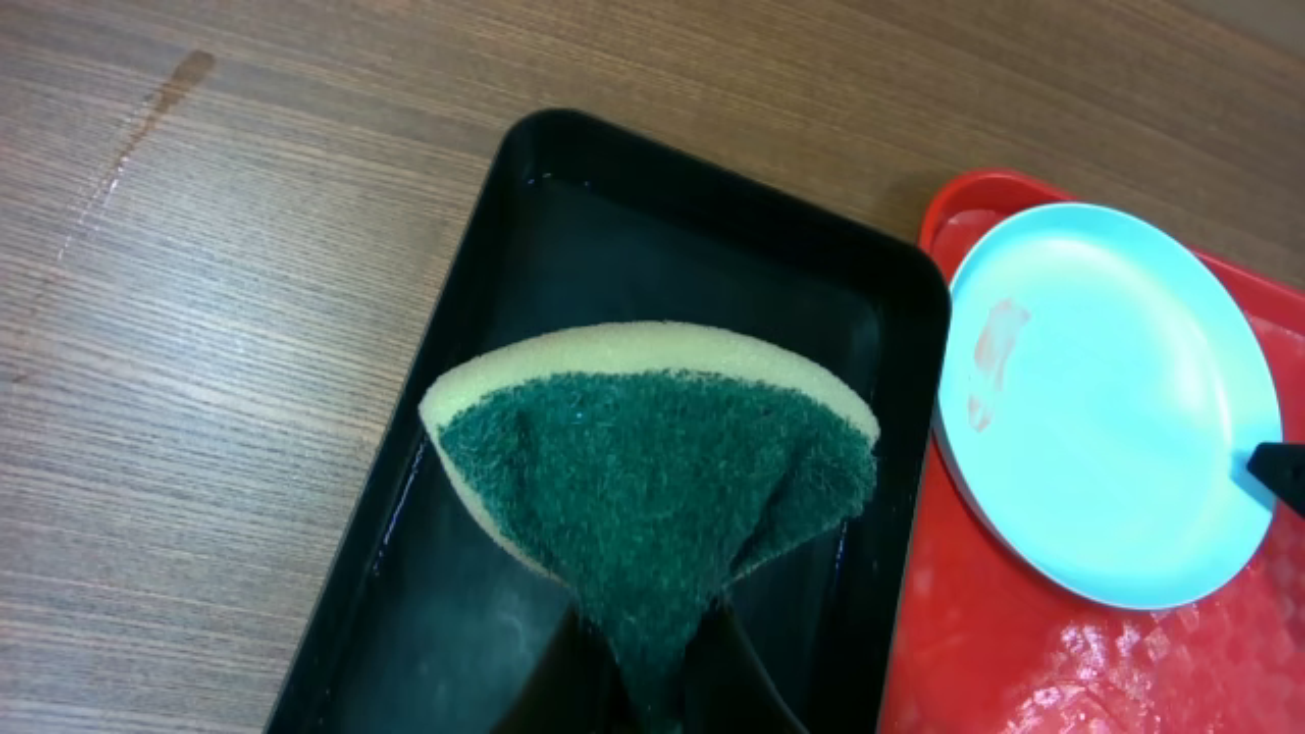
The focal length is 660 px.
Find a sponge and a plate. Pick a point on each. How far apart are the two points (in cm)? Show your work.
Sponge: at (655, 447), depth ≈ 7.4 cm
Plate: at (1108, 400), depth ≈ 32.0 cm
Difference in the image plane ≈ 22.2 cm
Depth difference = 32.0 - 7.4 = 24.6 cm
Straight-line distance = √(difference in the image plane² + depth difference²) = √(22.2² + 24.6²) = 33.1 cm
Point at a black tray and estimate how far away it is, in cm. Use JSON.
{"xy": [622, 233], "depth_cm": 28.1}
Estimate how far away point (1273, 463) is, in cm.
29.5
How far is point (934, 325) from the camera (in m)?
0.269
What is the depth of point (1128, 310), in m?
0.334
